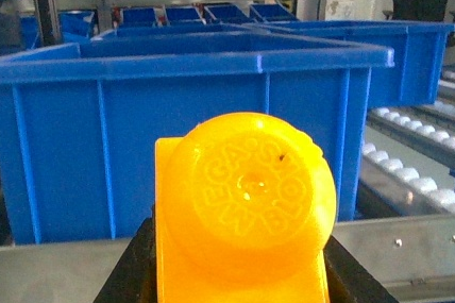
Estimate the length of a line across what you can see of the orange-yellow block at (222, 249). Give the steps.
Physical span ~ 2.8 cm
Opposite edges: (155, 251), (324, 247)
Apparent span = sqrt((324 - 155)**2 + (251 - 247)**2) = 169 px
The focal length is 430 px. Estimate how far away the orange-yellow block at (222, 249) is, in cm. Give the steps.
Distance = focal length * physical span / apparent span = 430 * 2.8 / 169 = 7.1 cm
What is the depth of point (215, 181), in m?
0.068
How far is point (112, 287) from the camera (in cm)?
6.8
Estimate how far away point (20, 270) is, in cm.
38.1
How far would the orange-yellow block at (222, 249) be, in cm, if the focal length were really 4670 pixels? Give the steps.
Distance = focal length * physical span / apparent span = 4670 * 2.8 / 169 = 77.4 cm
